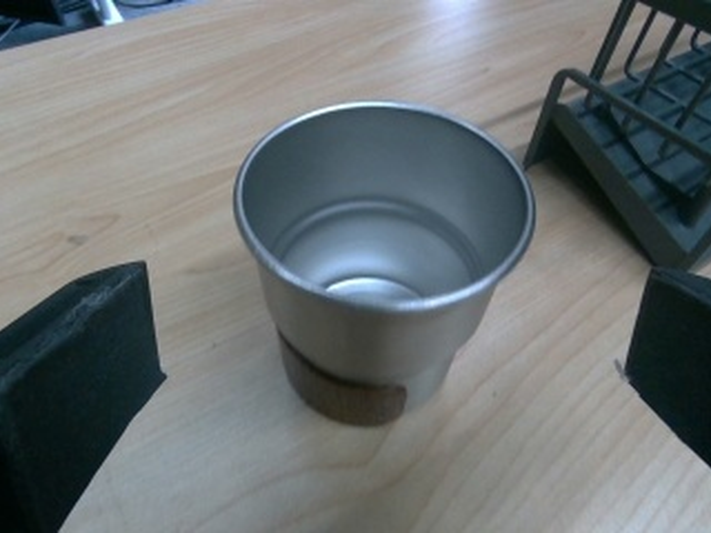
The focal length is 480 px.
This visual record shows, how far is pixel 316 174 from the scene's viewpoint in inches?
6.38

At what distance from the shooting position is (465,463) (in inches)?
6.57

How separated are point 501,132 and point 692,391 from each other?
23.2 centimetres

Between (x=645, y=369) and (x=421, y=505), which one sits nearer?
(x=645, y=369)

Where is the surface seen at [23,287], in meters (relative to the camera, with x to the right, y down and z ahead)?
(-0.145, 0.009, 0.207)

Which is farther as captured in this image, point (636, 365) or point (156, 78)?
point (156, 78)

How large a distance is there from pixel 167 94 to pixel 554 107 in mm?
225

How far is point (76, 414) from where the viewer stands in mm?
64

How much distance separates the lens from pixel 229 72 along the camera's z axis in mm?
315

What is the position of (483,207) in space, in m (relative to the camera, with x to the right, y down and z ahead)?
(0.040, -0.019, 0.153)

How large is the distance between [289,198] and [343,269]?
5.1 cm

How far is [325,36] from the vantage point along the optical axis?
1.136 feet

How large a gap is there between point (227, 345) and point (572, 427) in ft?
0.438

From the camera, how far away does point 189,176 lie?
0.252 metres

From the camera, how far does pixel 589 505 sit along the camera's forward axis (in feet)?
0.524

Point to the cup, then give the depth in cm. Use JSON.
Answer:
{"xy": [385, 256], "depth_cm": 19.7}

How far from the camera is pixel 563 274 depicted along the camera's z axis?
0.716 ft

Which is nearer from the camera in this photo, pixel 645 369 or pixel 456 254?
pixel 645 369
